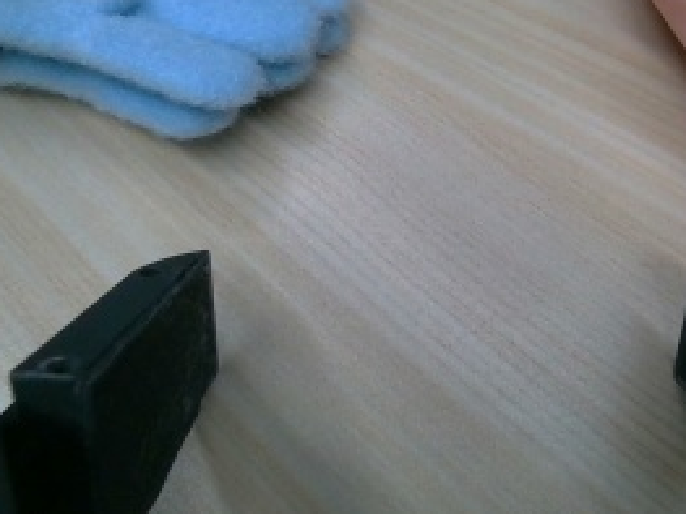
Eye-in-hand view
**What's the distance from my viewpoint to the surface at (316,155)?**
It's 4.9 in away.

**Looking at this photo, what's the depth of the surface at (392,204)?**
That's 4.6 in.

**Depth estimate for the surface at (379,32), please.**
The depth is 5.5 in.

**Find the depth of the surface at (418,444).**
3.8 in, roughly.

**Tell me which of the surface at (648,123) and the surface at (223,499) is more distant from the lens.**
The farther one is the surface at (648,123).

**Could you estimate how far the surface at (481,465) is from the camera?**
Approximately 3.7 in.

**What distance separates the surface at (392,204) from the surface at (481,465)?**
I'd say 2.1 in.

**Tell me the distance between the surface at (418,444) and the surface at (316,155).**
2.5 in

